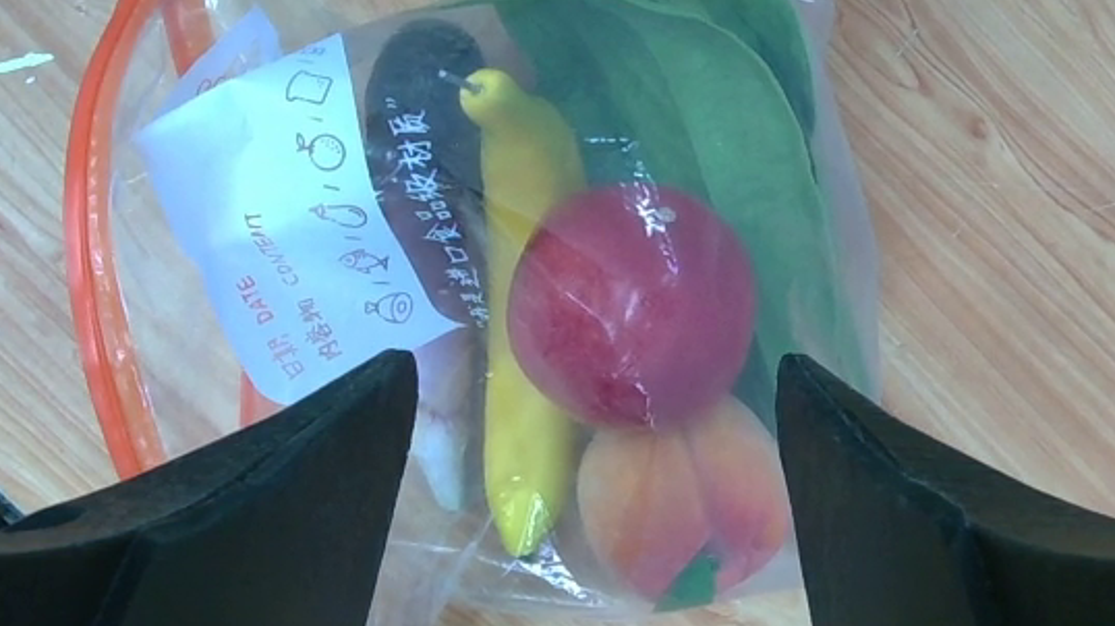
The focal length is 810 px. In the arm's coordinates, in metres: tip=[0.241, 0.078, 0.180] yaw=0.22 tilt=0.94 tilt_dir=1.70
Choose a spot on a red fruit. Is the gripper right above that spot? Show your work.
Red fruit: pixel (631, 293)
Where the gripper would land: (570, 356)
Offset right in the image ≈ 0.015 m
Offset up in the image ≈ 0.018 m
Image right, in the arm's axes = (cos(yaw), sin(yaw)) = (cos(0.22), sin(0.22)) = (0.976, 0.218)
Image up, in the arm's axes = (-sin(yaw), cos(yaw)) = (-0.218, 0.976)
Move = offset right · image right + offset up · image up = 0.015 · (0.976, 0.218) + 0.018 · (-0.218, 0.976) = (0.011, 0.021) m
Target = tip + move = (0.241, 0.078) + (0.011, 0.021) = (0.252, 0.099) m
Length of the move = √(0.011² + 0.021²) = 0.024 m
Lined up (within 0.02 m)? 0.024 ≥ 0.02, so no
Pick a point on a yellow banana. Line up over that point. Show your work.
Yellow banana: pixel (531, 150)
Where the gripper would land: (570, 356)
Offset right in the image ≈ -0.012 m
Offset up in the image ≈ 0.060 m
Image right, in the arm's axes = (cos(yaw), sin(yaw)) = (cos(0.22), sin(0.22)) = (0.976, 0.218)
Image up, in the arm's axes = (-sin(yaw), cos(yaw)) = (-0.218, 0.976)
Move = offset right · image right + offset up · image up = -0.012 · (0.976, 0.218) + 0.060 · (-0.218, 0.976) = (-0.025, 0.056) m
Target = tip + move = (0.241, 0.078) + (-0.025, 0.056) = (0.216, 0.134) m
Length of the move = √((-0.025)² + 0.056²) = 0.061 m
Lined up before the move (within 0.02 m)? 0.061 ≥ 0.02, so no
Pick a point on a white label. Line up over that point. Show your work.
White label: pixel (258, 168)
Where the gripper would land: (570, 356)
Offset right in the image ≈ -0.079 m
Offset up in the image ≈ 0.046 m
Image right, in the arm's axes = (cos(yaw), sin(yaw)) = (cos(0.22), sin(0.22)) = (0.976, 0.218)
Image up, in the arm's axes = (-sin(yaw), cos(yaw)) = (-0.218, 0.976)
Move = offset right · image right + offset up · image up = -0.079 · (0.976, 0.218) + 0.046 · (-0.218, 0.976) = (-0.087, 0.028) m
Target = tip + move = (0.241, 0.078) + (-0.087, 0.028) = (0.154, 0.106) m
Length of the move = √((-0.087)² + 0.028²) = 0.091 m
Lined up before the move (within 0.02 m)? 0.091 ≥ 0.02, so no
